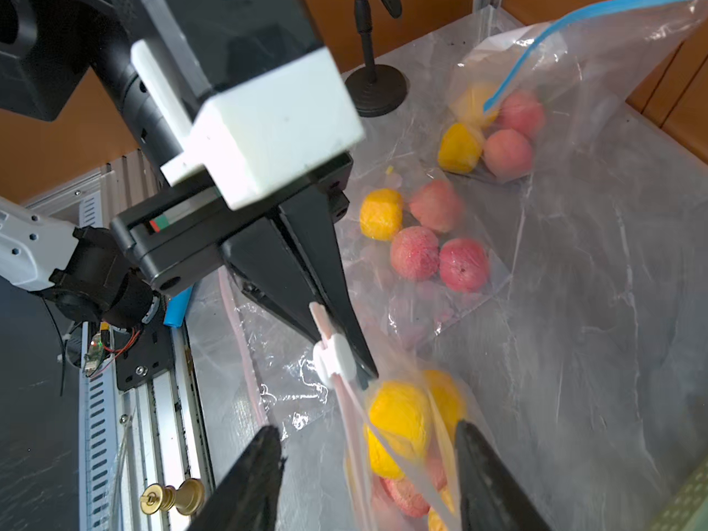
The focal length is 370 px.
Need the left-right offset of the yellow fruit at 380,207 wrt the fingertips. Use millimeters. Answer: 13mm right
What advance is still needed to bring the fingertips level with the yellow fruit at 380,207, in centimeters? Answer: 37.8cm
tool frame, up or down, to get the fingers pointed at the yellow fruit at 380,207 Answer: down
